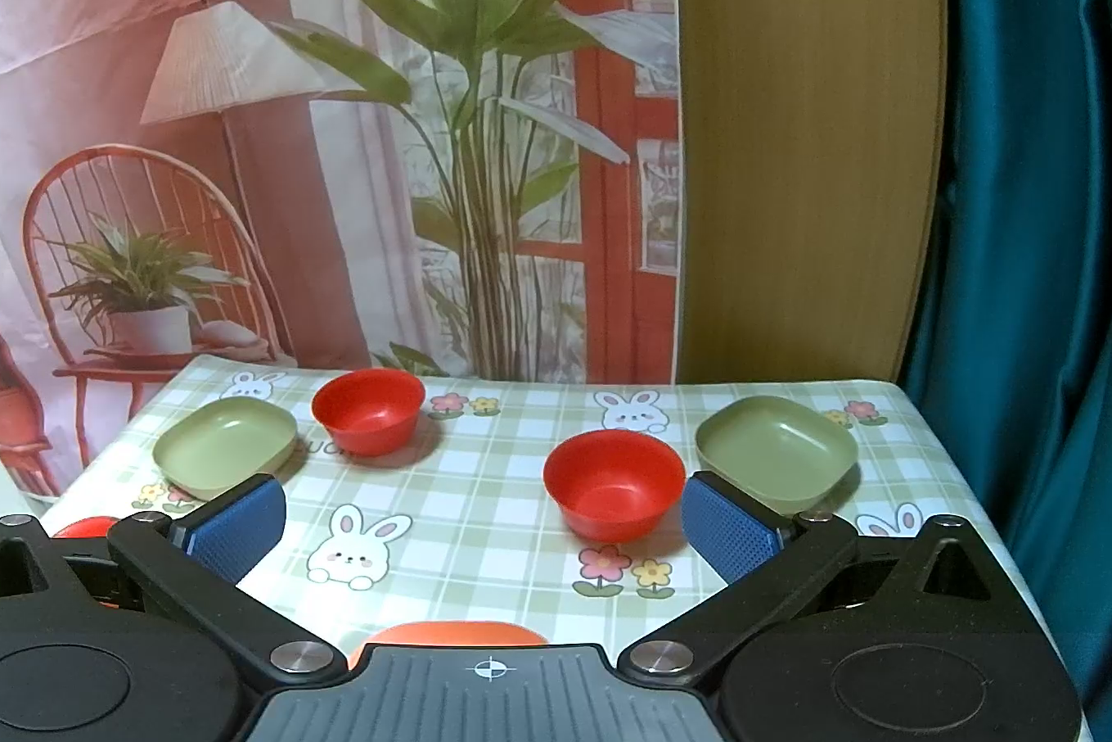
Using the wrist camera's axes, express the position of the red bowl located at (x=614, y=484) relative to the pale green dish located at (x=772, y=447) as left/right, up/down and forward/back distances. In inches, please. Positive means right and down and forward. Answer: [-6.9, 0.9, -1.0]
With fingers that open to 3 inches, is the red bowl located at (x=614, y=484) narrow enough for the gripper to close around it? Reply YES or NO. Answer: NO
